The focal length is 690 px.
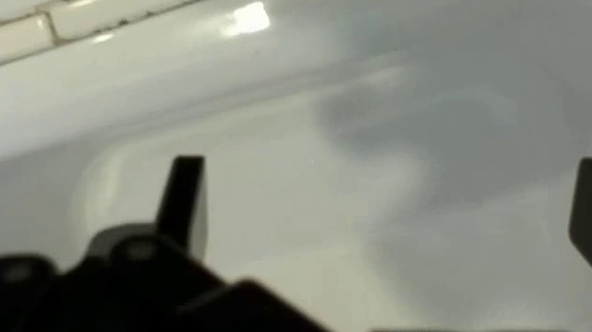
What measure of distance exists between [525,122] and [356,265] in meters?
0.15

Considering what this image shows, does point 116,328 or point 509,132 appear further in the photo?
point 509,132

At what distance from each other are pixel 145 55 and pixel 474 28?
13.6 cm

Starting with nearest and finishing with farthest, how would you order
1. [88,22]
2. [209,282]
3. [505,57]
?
[209,282], [88,22], [505,57]

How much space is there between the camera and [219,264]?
0.49 metres

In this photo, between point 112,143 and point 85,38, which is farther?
point 112,143

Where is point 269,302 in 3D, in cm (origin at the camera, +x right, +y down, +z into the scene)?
(-0.4, 1.9, 9.6)

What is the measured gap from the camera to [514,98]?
454mm

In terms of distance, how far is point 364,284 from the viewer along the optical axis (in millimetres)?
489

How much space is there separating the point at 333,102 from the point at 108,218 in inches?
7.04

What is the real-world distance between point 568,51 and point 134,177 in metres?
0.30

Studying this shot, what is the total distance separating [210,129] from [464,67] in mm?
175

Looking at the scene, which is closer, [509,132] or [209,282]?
[209,282]

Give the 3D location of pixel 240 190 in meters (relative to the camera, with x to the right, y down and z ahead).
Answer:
(-0.039, 0.017, 0.483)

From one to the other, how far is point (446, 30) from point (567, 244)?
24.6 cm

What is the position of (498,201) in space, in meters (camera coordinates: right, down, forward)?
(0.134, 0.023, 0.470)

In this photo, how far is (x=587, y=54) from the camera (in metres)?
0.38

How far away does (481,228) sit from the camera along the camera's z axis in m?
0.47

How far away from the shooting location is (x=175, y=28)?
0.27 m

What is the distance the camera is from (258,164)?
18.82 inches

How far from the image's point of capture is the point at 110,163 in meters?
0.48

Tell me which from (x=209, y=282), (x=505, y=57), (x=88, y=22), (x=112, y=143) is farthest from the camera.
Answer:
(x=112, y=143)

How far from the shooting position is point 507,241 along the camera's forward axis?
0.47 meters
